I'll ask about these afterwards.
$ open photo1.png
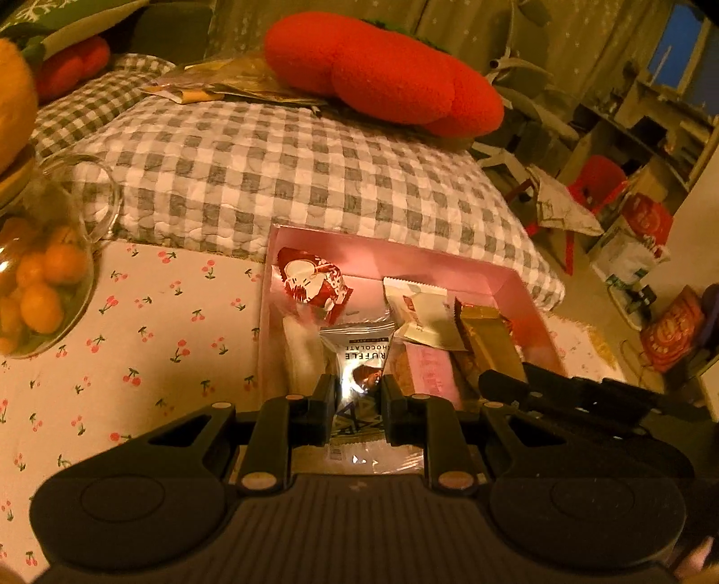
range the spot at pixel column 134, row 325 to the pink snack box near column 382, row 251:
22 centimetres
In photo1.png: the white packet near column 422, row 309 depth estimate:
28 centimetres
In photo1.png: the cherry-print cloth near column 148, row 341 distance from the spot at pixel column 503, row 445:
23 centimetres
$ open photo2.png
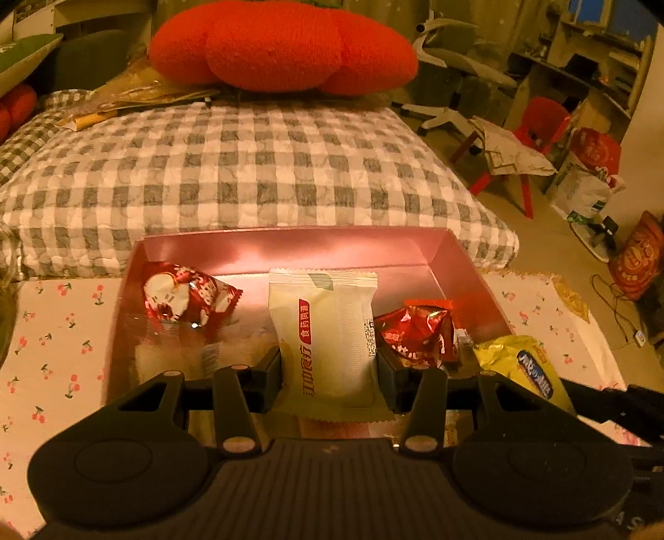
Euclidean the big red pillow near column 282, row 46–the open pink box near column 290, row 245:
20 centimetres
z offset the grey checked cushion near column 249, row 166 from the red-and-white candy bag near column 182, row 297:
5 centimetres
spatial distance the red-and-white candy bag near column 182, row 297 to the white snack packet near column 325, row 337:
10 centimetres
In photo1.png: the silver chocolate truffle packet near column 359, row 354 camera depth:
15 centimetres
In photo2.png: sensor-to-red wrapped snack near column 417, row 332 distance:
18 centimetres
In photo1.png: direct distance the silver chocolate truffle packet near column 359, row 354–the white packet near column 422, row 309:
14 centimetres
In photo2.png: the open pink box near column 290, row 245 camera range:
24 centimetres
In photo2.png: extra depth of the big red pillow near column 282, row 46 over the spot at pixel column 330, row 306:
7 centimetres
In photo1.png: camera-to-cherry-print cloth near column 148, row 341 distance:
21 centimetres
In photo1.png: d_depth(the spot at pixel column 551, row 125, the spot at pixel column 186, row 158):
99 centimetres
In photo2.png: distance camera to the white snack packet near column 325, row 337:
15 centimetres
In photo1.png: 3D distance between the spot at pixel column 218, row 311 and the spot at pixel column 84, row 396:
13 centimetres
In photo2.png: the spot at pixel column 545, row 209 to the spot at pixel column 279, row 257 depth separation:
99 centimetres
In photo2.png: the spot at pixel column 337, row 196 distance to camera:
25 centimetres
